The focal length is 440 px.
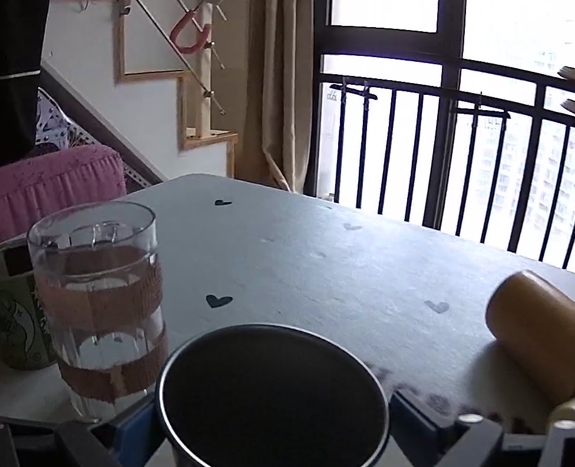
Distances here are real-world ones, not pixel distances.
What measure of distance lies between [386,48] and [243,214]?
1.658 metres

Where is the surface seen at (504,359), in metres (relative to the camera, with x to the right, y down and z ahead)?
(0.186, 0.102, 0.330)

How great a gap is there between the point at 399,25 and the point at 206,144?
1.156 meters

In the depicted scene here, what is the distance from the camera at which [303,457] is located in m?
0.137

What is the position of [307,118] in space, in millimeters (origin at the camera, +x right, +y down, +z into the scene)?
(98, -576, 2145)

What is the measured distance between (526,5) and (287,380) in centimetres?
202.5

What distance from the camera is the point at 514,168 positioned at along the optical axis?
1738 millimetres

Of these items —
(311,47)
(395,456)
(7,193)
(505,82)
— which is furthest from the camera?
(311,47)

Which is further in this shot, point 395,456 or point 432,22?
point 432,22

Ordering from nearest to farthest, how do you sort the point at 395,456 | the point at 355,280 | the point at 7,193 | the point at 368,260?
the point at 395,456 → the point at 355,280 → the point at 368,260 → the point at 7,193

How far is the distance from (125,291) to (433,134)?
1940 mm

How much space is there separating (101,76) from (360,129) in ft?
4.502

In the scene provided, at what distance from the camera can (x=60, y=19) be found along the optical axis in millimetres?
874

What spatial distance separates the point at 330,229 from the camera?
0.582 meters

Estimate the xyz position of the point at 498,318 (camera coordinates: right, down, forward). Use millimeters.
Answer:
(175, 66, 330)

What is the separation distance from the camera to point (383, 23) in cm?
193.2

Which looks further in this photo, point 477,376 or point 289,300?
point 289,300

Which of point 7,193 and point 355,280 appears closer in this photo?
point 355,280

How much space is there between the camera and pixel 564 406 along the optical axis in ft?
0.701

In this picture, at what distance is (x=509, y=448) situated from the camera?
0.255 feet

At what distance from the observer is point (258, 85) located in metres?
2.091

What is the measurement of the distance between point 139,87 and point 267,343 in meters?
1.182

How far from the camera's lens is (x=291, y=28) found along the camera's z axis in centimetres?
194.4
